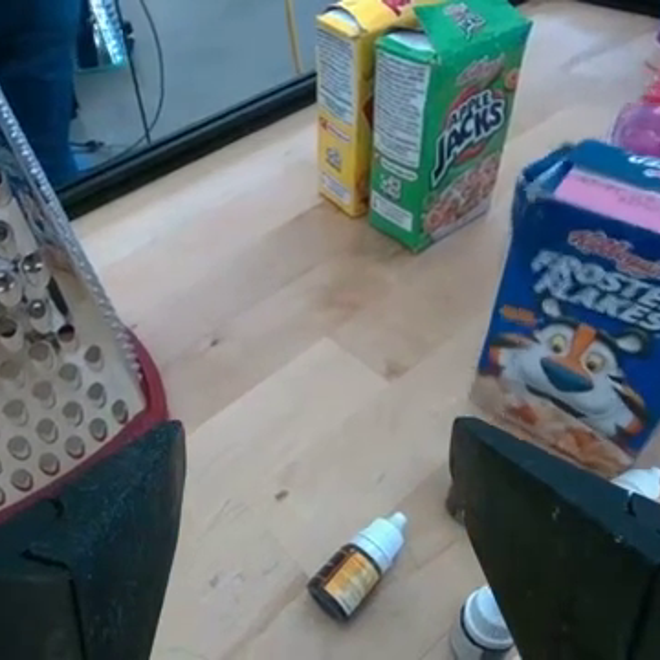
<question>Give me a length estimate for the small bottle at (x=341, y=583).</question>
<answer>0.048m</answer>
